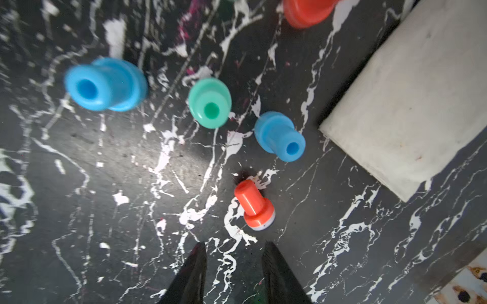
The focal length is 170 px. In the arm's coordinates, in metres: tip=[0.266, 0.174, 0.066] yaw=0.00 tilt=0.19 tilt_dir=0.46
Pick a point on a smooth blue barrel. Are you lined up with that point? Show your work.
Smooth blue barrel: pixel (279, 139)
Going straight down, the gripper lands at: (226, 190)
Error right in the image ≈ 0.028 m
Error up in the image ≈ 0.053 m
Image right, in the arm's axes = (cos(yaw), sin(yaw)) = (cos(0.00), sin(0.00)) = (1.000, 0.000)
Image up, in the arm's axes = (-sin(yaw), cos(yaw)) = (0.000, 1.000)
Move = error right × image right + error up × image up = 0.028 × (1.000, 0.000) + 0.053 × (0.000, 1.000) = (0.028, 0.053) m
Goal = tip + move = (0.266, 0.174) + (0.028, 0.053) = (0.294, 0.227) m
Length of the move = √(0.028² + 0.053²) = 0.060 m
Lined up (within 0.02 m)? 0.060 ≥ 0.02, so no
